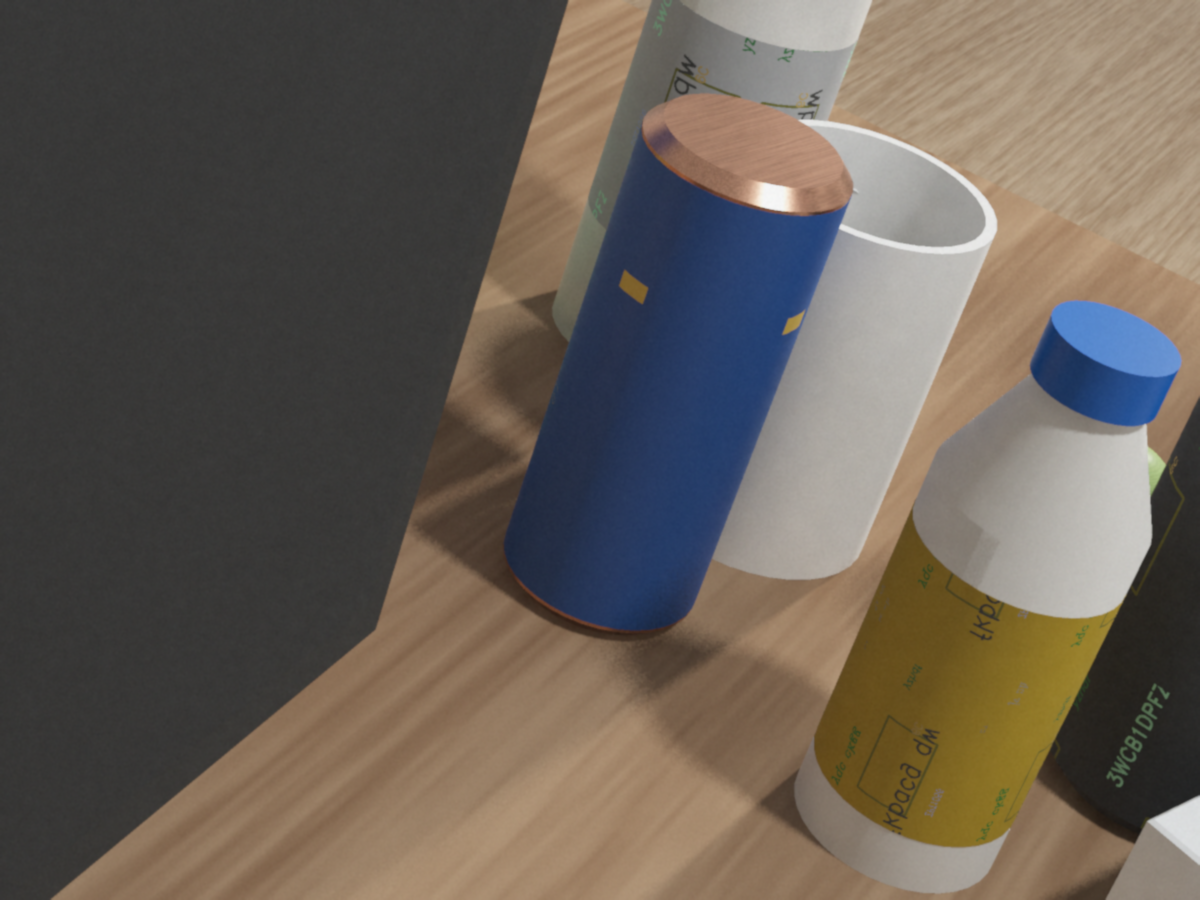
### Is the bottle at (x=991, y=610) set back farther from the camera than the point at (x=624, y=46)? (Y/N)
N

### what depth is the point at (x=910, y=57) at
356.4 cm

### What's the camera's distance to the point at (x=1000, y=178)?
330.2 cm

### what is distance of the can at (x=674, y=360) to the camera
61.8 cm

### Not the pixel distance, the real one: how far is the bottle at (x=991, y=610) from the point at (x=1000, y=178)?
278.9 cm

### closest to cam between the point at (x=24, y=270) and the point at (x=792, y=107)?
the point at (x=24, y=270)

